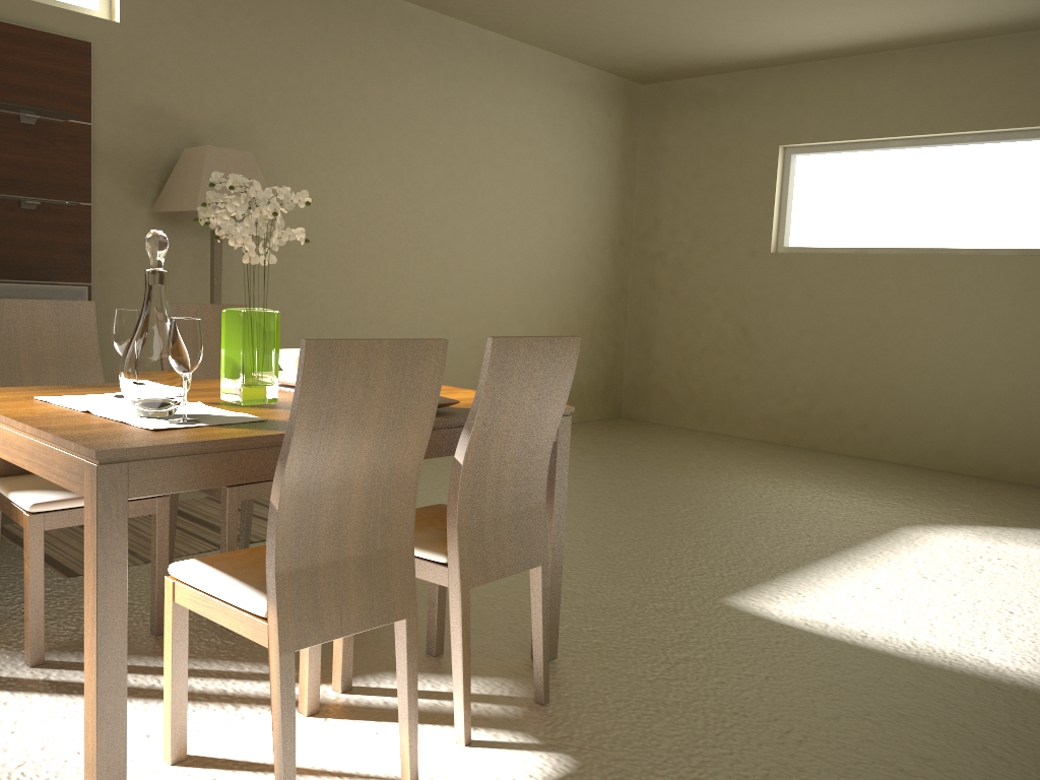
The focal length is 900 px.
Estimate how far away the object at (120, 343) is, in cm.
237.1
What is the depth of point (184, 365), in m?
1.971
